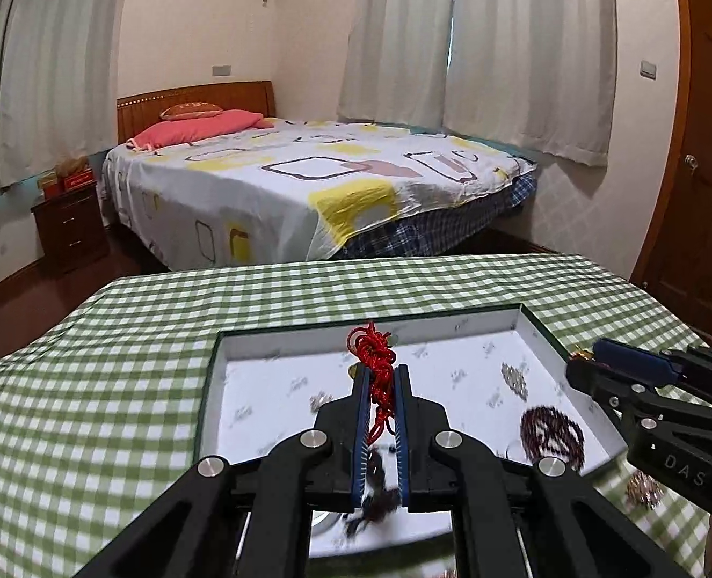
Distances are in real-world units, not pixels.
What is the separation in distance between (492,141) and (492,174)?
19.62 inches

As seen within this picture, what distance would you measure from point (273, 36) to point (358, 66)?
1.164m

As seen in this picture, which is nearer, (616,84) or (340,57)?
(616,84)

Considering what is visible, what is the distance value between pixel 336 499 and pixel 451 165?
3.811 feet

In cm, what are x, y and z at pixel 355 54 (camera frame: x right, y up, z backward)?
(-3.8, 150.9, -174.6)

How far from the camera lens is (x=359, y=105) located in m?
1.914

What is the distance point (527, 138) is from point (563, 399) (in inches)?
60.07

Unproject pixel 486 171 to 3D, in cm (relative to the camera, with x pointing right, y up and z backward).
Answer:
(49.9, 46.1, -116.1)

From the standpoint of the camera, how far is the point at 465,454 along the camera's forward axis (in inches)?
2.61

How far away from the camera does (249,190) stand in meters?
0.617

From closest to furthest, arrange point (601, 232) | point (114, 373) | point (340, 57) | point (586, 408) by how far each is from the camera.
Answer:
point (586, 408), point (114, 373), point (601, 232), point (340, 57)

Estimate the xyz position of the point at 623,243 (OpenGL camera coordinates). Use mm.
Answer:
(1382, 245, -1302)

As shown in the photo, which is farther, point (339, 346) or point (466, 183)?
point (466, 183)

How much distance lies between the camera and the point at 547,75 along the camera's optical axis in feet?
3.793

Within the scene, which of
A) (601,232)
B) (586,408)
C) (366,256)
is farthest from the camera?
(601,232)

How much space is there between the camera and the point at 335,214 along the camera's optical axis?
0.555m

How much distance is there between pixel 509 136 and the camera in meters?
1.409

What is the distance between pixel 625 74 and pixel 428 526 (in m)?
1.874

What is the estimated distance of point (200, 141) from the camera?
1.564 meters

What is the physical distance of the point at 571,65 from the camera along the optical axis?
1045mm

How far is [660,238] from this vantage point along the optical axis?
1.126 metres

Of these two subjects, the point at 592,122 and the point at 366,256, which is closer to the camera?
the point at 366,256

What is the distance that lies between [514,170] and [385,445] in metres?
1.435
